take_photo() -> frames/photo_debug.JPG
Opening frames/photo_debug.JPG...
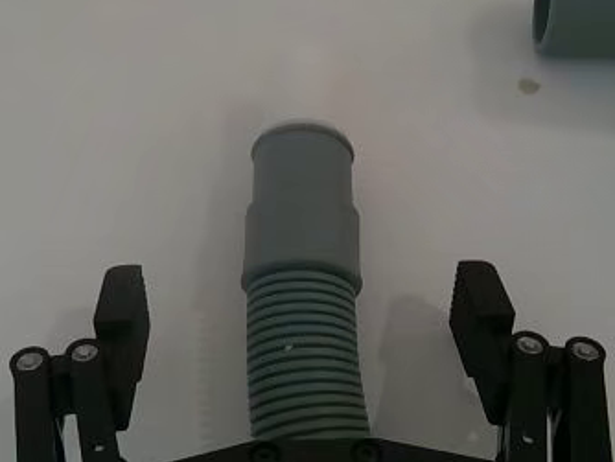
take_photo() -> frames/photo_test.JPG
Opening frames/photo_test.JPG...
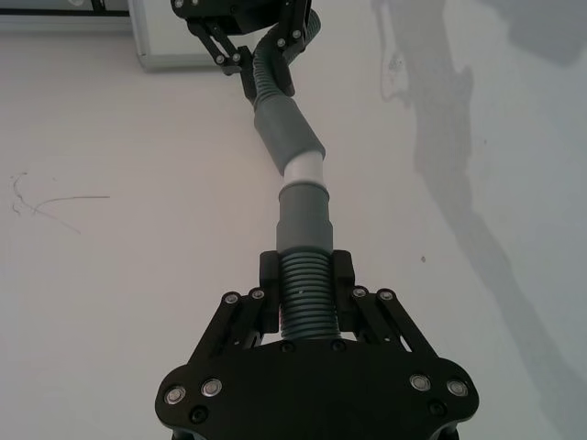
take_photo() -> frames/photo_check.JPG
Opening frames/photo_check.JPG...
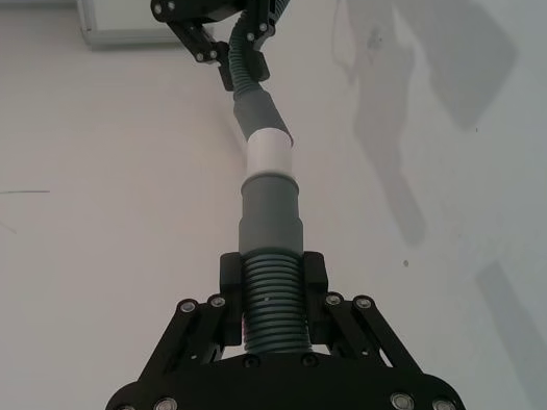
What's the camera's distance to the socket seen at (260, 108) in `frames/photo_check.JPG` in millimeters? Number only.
250
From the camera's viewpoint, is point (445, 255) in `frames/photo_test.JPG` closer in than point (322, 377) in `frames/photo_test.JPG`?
No.
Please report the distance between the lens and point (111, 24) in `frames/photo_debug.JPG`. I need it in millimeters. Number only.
196
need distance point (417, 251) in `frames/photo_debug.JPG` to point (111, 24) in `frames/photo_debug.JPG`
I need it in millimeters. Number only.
104
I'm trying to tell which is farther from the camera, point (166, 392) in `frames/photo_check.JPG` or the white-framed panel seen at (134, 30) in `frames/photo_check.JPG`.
white-framed panel seen at (134, 30) in `frames/photo_check.JPG`
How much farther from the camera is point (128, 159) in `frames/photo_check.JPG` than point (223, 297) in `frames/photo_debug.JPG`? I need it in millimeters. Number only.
482
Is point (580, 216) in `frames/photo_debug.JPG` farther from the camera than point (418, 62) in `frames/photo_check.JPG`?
No.
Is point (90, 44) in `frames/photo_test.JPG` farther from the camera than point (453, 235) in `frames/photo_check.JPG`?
Yes.
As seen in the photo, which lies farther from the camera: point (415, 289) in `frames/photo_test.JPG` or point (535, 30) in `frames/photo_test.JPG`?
point (415, 289) in `frames/photo_test.JPG`
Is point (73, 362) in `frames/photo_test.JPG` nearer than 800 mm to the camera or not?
Yes.
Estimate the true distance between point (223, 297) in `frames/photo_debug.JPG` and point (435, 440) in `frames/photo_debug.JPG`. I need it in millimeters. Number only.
53
